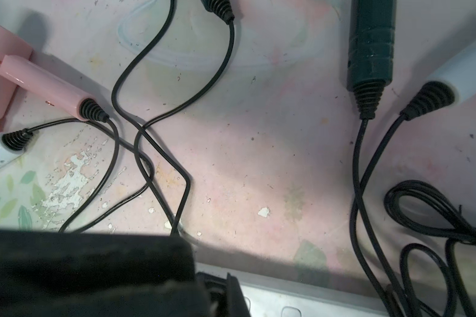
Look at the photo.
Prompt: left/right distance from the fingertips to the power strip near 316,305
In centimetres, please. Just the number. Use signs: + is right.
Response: 8.7

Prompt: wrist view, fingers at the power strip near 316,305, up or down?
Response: down

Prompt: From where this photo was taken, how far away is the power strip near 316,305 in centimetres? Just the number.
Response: 16.7

